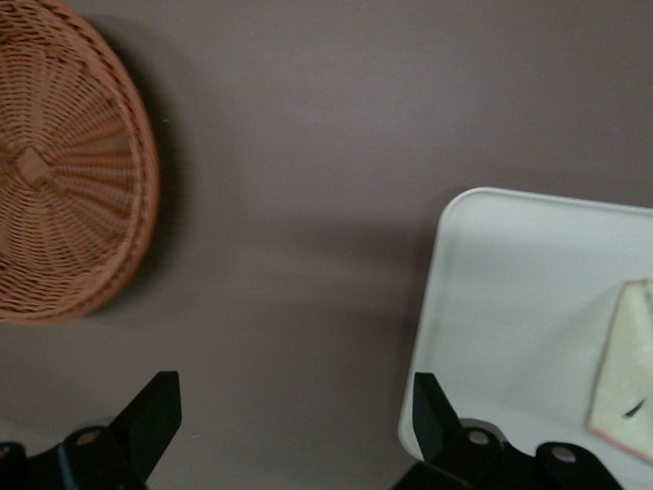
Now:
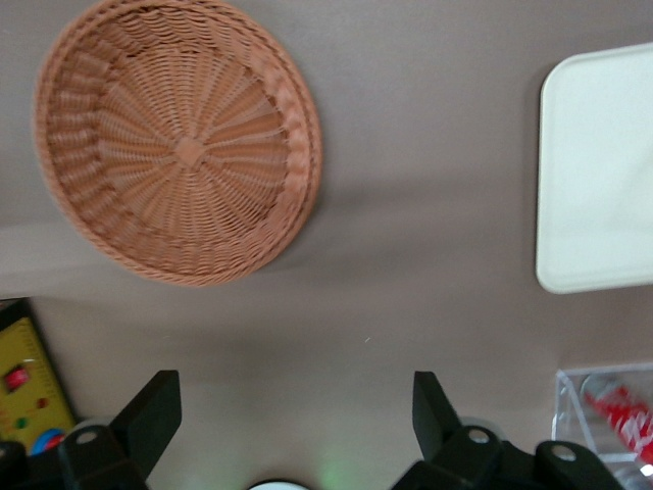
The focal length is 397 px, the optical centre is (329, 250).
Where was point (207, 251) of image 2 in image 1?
[31, 282]
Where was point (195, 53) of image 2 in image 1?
[61, 62]
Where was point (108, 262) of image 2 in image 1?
out of view
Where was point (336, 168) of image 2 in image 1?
[194, 233]
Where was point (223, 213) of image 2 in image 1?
[58, 246]
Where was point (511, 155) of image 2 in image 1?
[397, 279]
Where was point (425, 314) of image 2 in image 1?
[266, 430]
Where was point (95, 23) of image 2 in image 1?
out of view
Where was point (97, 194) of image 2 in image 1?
out of view
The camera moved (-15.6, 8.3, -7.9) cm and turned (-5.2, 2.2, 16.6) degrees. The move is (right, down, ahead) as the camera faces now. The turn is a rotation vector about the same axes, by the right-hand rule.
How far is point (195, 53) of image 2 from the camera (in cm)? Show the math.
Match in image 1: (61, 62)
Lens distortion: small
Corrected for the turn = (61, 62) rotated by (5.2, -2.2, -16.6) degrees = (-25, 105)
Disparity in x = -25 − 195 = -220 px
Pixels from centre = -25 − 329 = -354 px
Depth = (focal length × move right − pixels from centre × move ahead) ÷ disparity = (397 × (-15.6) − (-354) × (-7.9)) ÷ (-220) = (-6193.2 − 2796.6) ÷ (-220) = -8989.8 ÷ (-220) = 40.9 cm
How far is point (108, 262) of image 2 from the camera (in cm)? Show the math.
Match in image 1: out of view, so can't triangulate
Estimated depth ≈ 50.6 cm
